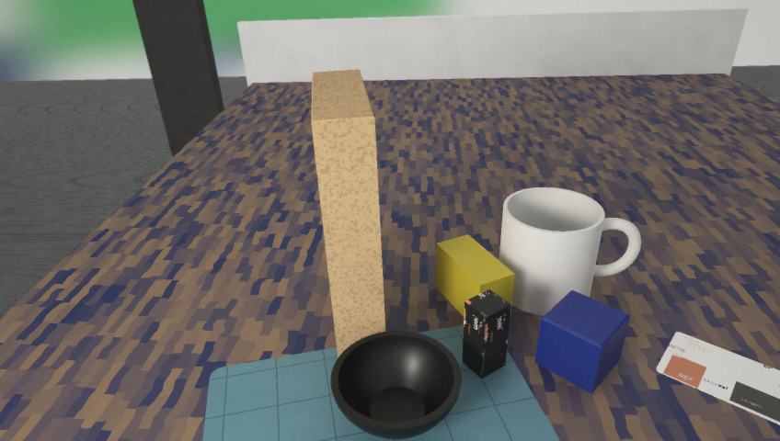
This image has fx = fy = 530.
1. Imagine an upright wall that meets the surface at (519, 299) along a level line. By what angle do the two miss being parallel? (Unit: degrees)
0°
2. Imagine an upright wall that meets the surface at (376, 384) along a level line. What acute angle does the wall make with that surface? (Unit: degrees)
45°
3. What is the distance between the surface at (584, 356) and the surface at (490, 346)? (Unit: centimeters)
6.3 centimetres
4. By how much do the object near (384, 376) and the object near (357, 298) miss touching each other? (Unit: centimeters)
0.9 centimetres
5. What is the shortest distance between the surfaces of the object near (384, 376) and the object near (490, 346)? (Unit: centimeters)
2.4 centimetres
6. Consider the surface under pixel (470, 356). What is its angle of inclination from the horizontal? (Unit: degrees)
90°
